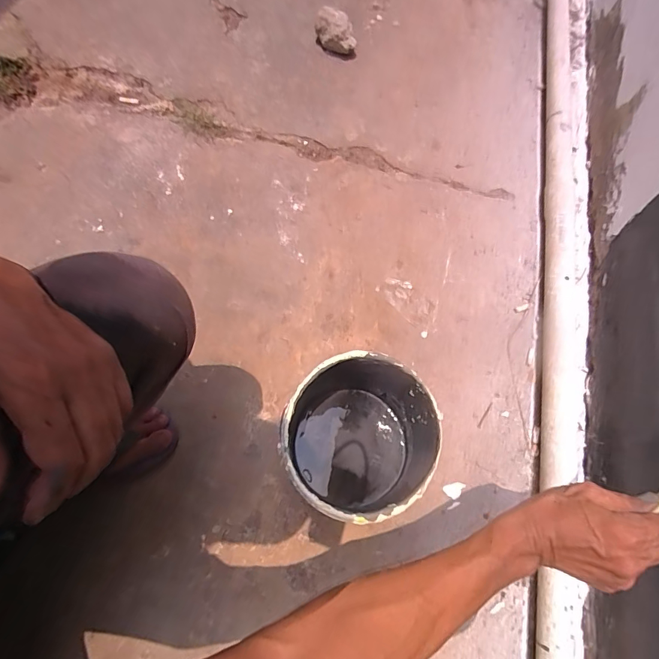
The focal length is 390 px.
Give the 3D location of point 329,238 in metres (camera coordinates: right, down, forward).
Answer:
(0.001, -0.167, 0.723)

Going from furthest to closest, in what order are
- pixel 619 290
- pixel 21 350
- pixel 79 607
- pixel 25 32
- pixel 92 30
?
pixel 92 30, pixel 25 32, pixel 619 290, pixel 79 607, pixel 21 350

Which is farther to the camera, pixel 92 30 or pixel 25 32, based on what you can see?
pixel 92 30

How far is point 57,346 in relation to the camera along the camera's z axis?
22.0cm

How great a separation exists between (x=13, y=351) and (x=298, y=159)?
26.90 inches

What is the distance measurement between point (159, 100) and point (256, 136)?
213 mm

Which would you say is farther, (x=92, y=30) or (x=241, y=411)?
(x=92, y=30)

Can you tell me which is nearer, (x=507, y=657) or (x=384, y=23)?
(x=507, y=657)

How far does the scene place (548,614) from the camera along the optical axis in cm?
48.6

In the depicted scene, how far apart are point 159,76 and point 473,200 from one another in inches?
27.63

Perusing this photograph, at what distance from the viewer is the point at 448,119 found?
843 millimetres

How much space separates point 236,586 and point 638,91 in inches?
39.44

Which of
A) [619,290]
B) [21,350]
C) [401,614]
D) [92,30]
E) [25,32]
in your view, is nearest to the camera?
[21,350]

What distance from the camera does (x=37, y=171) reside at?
0.735m

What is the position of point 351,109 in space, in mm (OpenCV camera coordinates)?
(47, -459, 822)

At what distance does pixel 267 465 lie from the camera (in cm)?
57.3

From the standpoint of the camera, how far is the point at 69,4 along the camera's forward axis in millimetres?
885

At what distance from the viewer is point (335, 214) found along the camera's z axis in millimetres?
741

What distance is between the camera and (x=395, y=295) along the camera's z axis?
0.688 metres

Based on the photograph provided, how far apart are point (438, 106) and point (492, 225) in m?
0.316

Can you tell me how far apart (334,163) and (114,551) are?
0.734m

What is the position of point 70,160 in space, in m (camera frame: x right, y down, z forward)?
(-0.490, -0.320, 0.746)

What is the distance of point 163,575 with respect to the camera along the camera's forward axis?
1.675ft
